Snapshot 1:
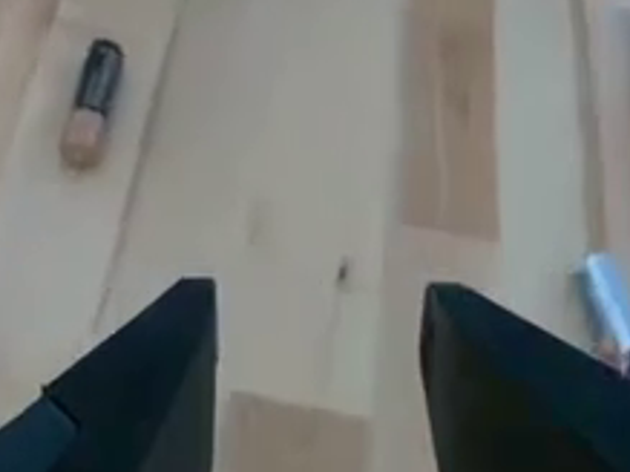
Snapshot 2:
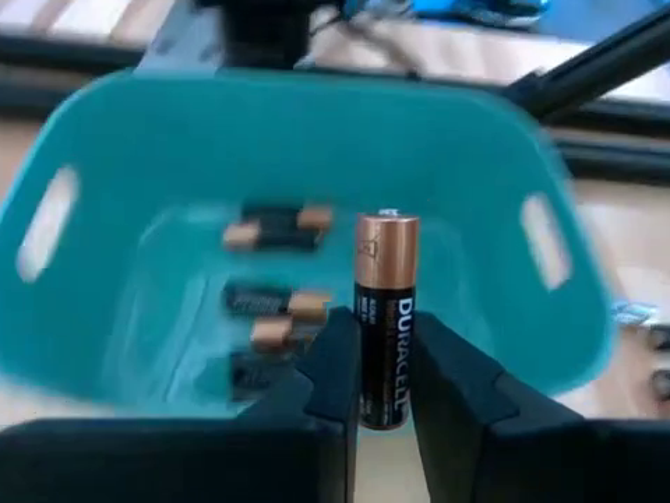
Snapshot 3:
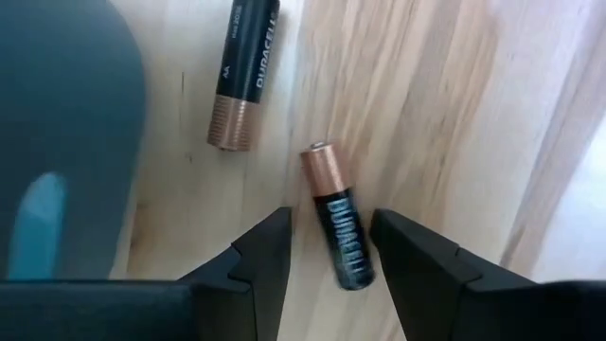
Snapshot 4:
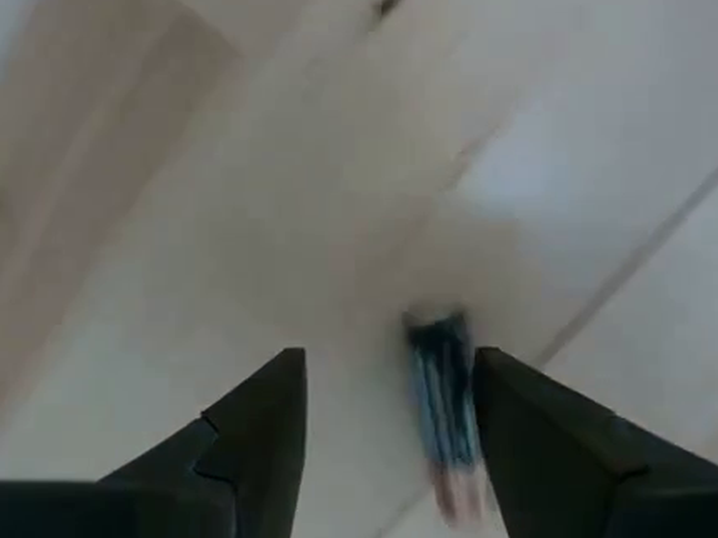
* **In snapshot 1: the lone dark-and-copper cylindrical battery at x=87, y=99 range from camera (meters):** 0.320
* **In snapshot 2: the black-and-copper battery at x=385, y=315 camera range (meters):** 0.091
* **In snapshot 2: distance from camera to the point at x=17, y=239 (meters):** 0.151
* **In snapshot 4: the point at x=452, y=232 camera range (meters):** 0.121
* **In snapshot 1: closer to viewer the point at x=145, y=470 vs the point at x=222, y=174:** point at x=145, y=470
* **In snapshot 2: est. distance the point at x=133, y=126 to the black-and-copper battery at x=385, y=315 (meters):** 0.175
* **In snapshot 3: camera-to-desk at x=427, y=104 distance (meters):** 0.097
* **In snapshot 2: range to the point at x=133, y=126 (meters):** 0.213
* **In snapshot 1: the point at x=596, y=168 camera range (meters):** 0.374
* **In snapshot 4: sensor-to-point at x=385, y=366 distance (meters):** 0.127
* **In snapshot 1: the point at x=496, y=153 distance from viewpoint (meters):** 0.365
